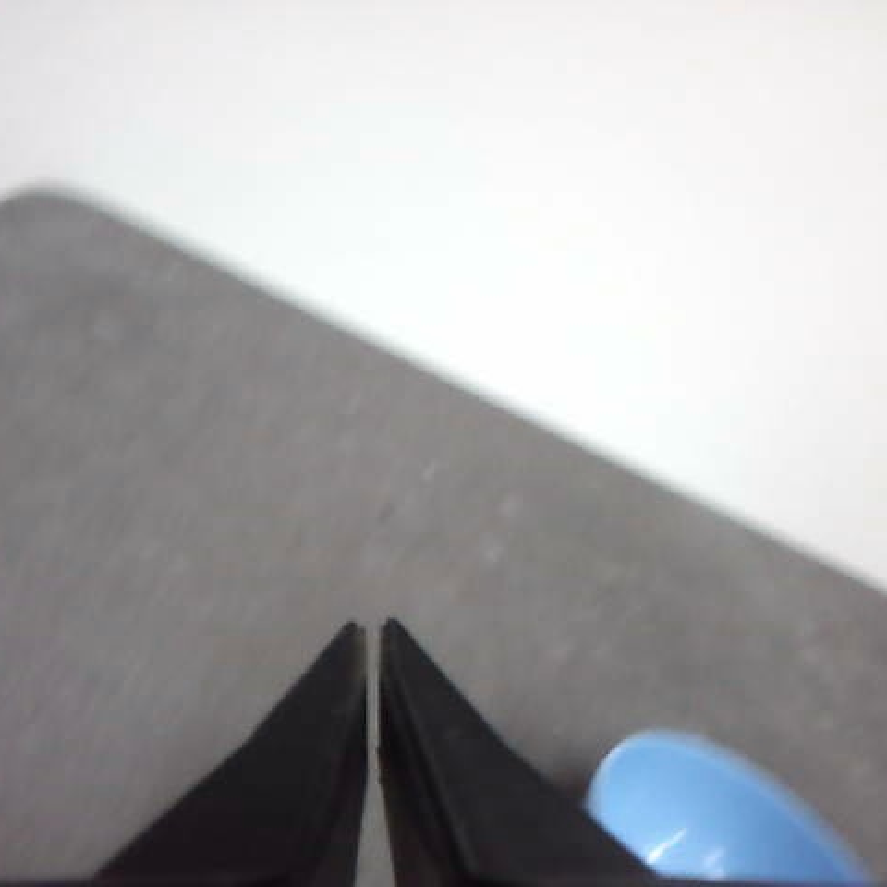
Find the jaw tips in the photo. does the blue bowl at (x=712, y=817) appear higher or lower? Lower
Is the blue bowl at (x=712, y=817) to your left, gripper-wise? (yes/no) No
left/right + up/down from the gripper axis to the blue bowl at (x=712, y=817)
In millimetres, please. 142 mm right and 201 mm down
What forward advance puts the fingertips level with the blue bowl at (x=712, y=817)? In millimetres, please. About 173 mm
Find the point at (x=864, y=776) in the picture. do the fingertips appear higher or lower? Higher
